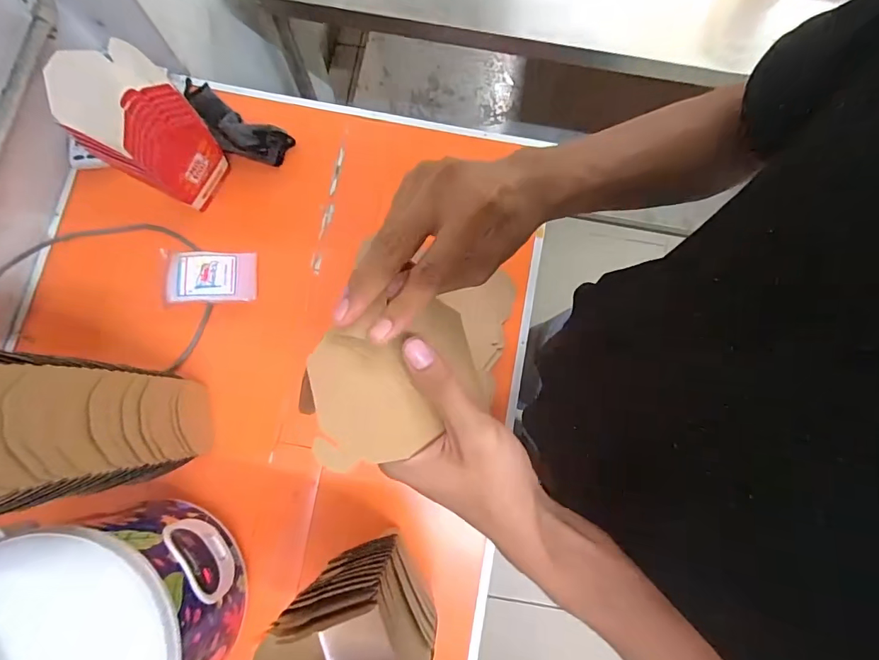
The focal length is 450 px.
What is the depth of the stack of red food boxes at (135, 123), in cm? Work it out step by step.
Edges: (52, 55), (220, 181)
Real size ≈ 28.4 cm
Size in the image = sqrt((220 - 52)^2 + (181 - 55)^2) = 210 px
Distance from the camera = focal length * real size / size in the image = 450 * 28.4 / 210 = 60.9 cm
